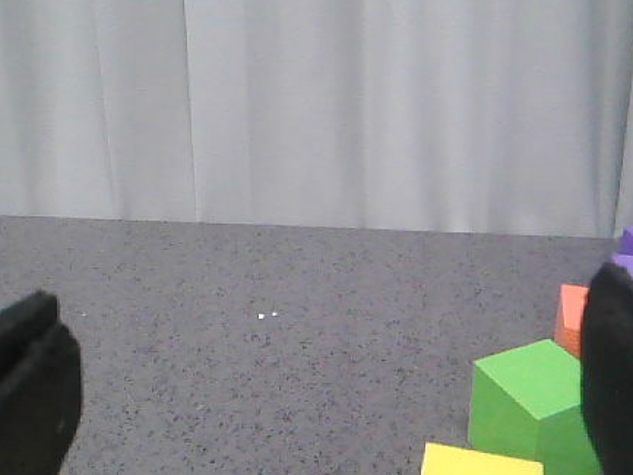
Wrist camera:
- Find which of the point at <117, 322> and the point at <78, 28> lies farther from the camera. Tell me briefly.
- The point at <78, 28> is further away.
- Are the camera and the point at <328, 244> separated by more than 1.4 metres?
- No.
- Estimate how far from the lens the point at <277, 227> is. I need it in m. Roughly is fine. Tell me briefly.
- The point at <277, 227> sits about 0.78 metres away.
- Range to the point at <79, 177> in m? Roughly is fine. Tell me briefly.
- About 0.79 metres.
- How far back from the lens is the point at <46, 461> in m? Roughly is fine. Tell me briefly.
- That's 0.09 metres.
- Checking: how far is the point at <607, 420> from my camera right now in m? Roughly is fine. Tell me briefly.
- 0.09 metres.
